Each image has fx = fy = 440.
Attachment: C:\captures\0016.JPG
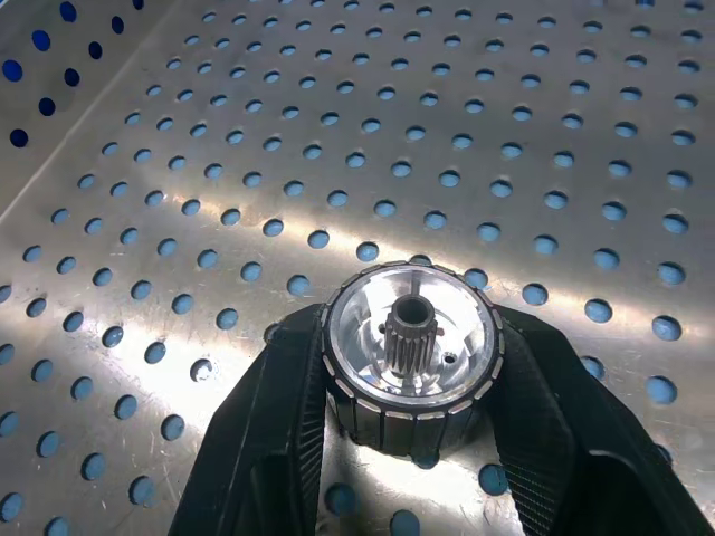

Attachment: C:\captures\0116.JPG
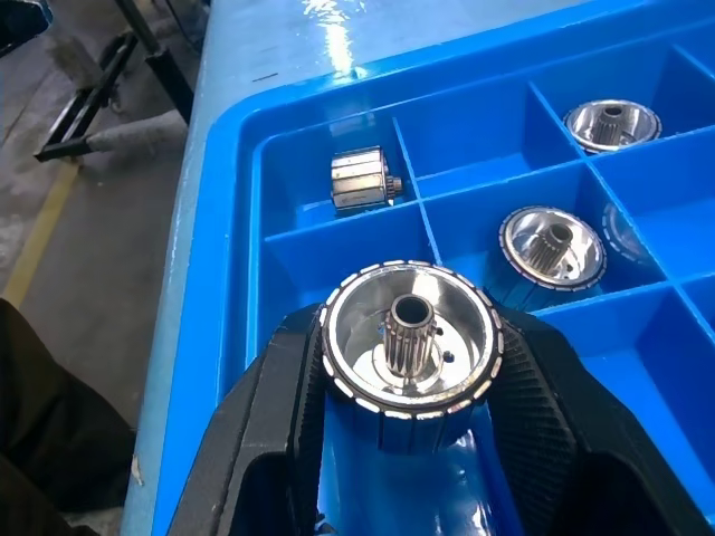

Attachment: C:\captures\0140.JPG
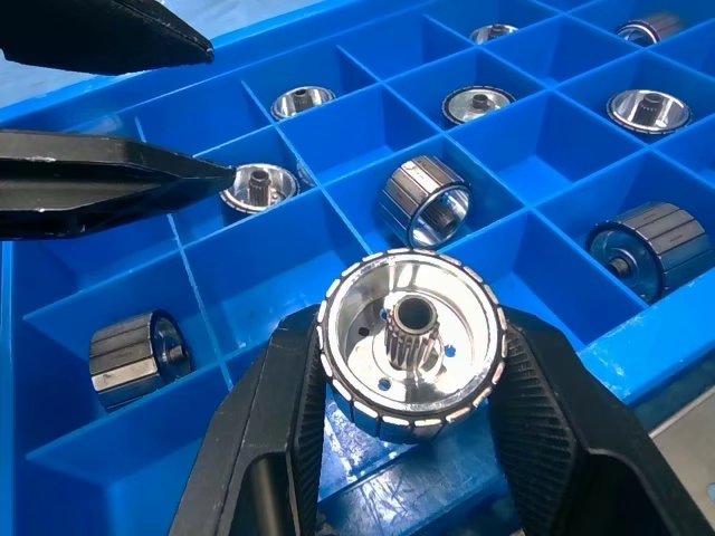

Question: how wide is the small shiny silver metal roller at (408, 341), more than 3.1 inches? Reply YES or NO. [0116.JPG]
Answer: NO.

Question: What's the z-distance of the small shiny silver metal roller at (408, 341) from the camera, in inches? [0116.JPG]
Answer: 3.1 inches.

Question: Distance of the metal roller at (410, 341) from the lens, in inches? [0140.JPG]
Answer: 3.1 inches.

